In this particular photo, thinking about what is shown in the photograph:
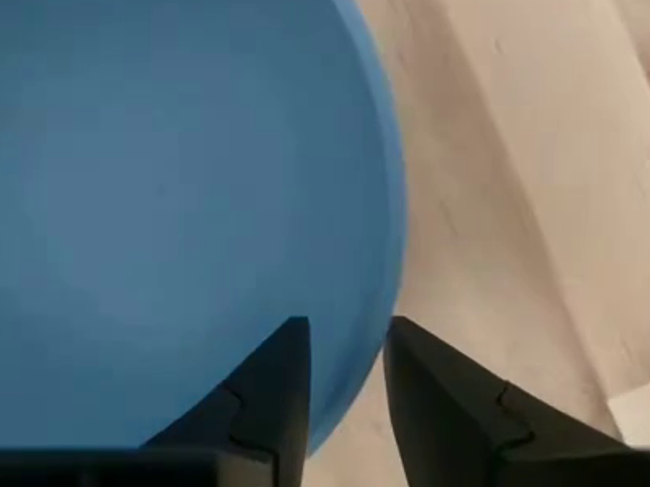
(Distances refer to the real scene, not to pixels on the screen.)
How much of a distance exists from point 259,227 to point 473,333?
76 millimetres

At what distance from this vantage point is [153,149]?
0.15m

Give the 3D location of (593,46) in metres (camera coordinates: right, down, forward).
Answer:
(0.075, -0.055, 0.150)

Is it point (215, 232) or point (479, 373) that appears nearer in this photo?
point (479, 373)

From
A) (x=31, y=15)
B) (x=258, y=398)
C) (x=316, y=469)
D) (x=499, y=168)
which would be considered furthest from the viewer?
(x=316, y=469)

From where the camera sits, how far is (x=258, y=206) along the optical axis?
0.479ft

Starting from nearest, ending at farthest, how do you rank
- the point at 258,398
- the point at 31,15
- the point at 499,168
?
the point at 258,398, the point at 31,15, the point at 499,168

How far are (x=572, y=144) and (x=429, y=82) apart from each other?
0.04m

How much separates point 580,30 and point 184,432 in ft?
0.49

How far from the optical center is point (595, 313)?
0.16m

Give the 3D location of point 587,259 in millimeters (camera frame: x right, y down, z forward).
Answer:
(78, 5, 161)

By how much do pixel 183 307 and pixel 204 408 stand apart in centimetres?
9.1

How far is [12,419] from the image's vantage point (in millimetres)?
138

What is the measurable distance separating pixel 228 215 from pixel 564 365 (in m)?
0.11

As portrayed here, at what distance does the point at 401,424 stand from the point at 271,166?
7.7 centimetres

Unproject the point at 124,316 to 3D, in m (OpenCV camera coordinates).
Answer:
(-0.060, 0.022, 0.155)

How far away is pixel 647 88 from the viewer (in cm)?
15.1

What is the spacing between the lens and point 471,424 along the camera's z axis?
6.4 centimetres

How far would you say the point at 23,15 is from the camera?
5.35 inches

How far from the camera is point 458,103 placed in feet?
0.52

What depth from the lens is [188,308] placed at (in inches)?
6.06

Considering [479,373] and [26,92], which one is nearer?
[479,373]

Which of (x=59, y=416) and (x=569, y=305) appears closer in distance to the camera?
(x=59, y=416)
